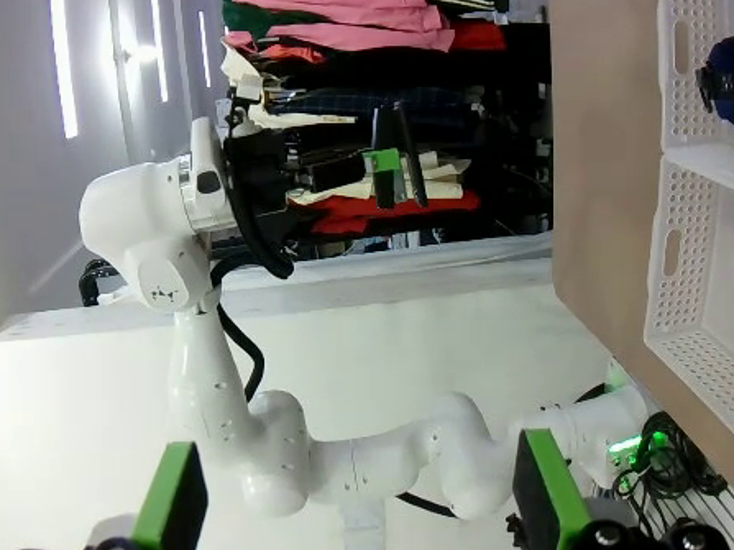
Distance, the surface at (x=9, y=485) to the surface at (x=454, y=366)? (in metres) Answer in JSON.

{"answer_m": 1.85}

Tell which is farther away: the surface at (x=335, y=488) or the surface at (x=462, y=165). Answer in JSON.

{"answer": "surface at (x=462, y=165)"}

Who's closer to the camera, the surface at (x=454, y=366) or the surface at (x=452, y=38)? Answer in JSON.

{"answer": "surface at (x=452, y=38)"}

